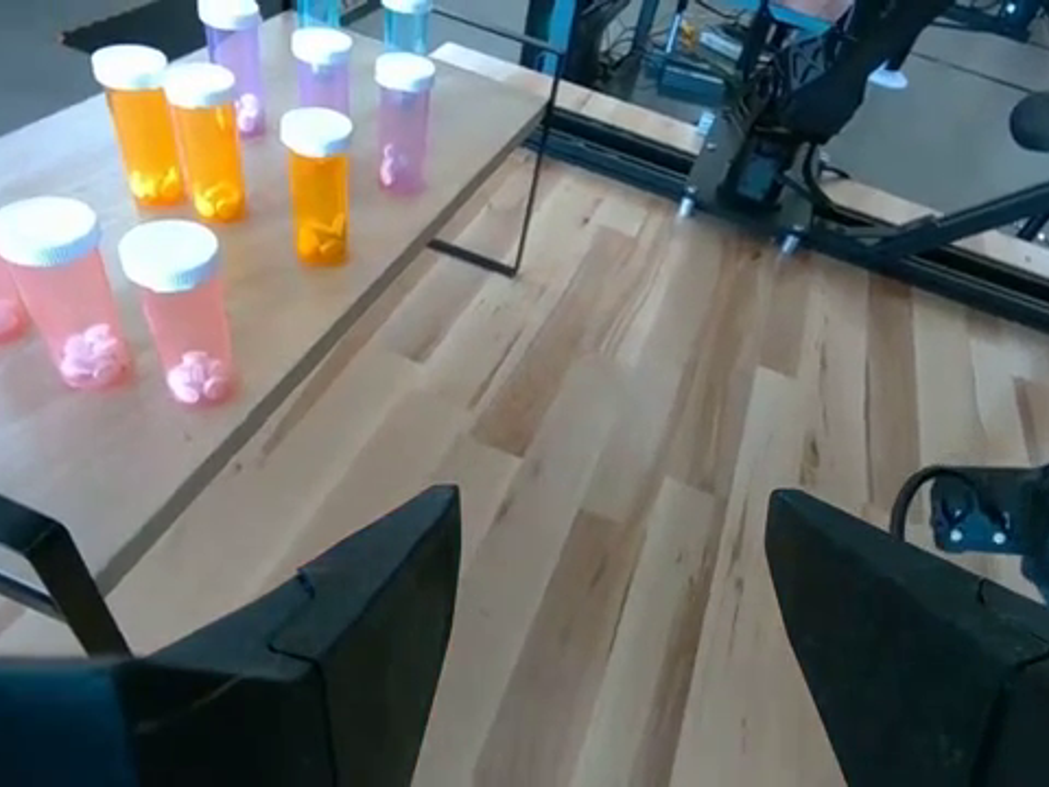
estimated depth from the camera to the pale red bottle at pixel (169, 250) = 0.21 m
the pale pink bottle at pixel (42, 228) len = 0.06 m
